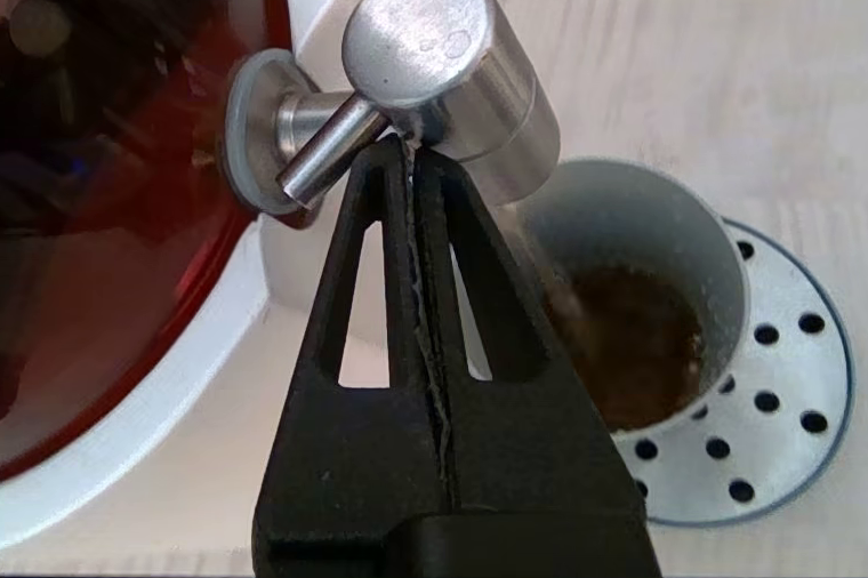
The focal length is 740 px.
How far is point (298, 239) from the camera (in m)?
0.149
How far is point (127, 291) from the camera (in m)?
0.140
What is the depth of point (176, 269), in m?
0.144
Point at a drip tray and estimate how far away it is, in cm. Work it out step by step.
Location: (726, 462)
Opposite edges: (682, 524), (811, 276)
Size in the image = √((811 − 682)² + (524 − 276)²) = 280 px
Actual size ≈ 10.0 cm
Depth = focal length × actual size / size in the image = 740 × 10.0 / 280 = 26.4 cm
